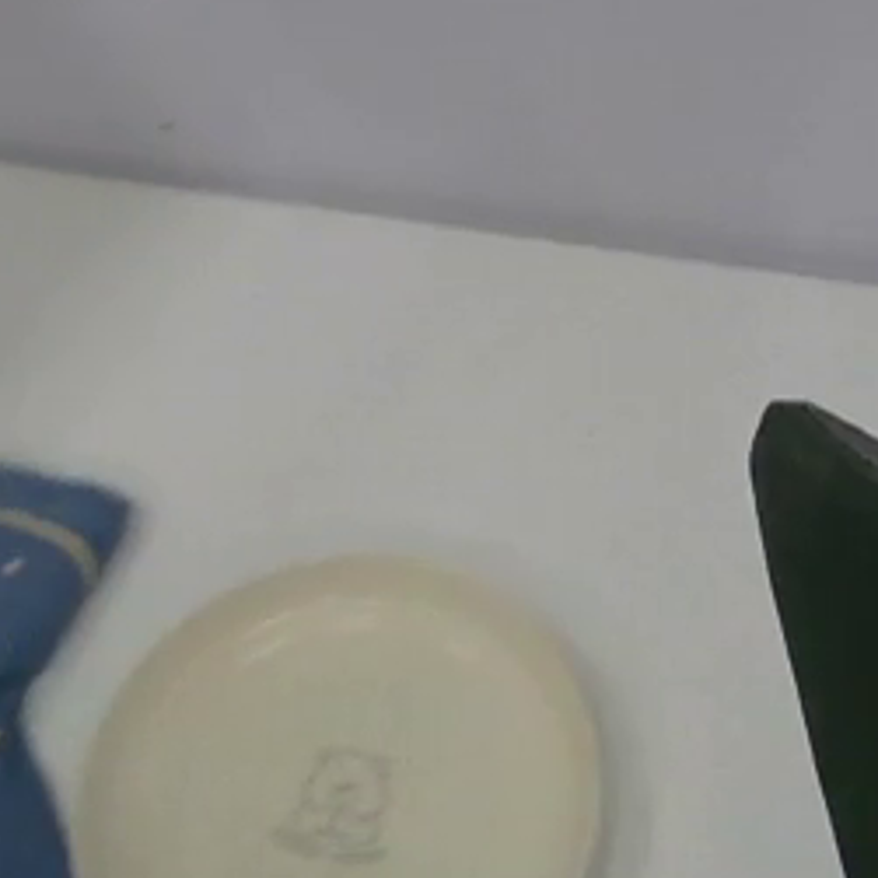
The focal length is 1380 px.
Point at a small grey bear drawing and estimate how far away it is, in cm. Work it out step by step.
Position in the image: (334, 823)
Endpoints: (326, 860), (340, 749)
Size in the image = sqrt((340 - 326)^2 + (860 - 749)^2) = 112 px
Actual size: about 4.1 cm
Distance from the camera = focal length * actual size / size in the image = 1380 * 4.1 / 112 = 50.5 cm
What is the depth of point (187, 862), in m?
0.515
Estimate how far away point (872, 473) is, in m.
0.120
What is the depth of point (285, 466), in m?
0.664
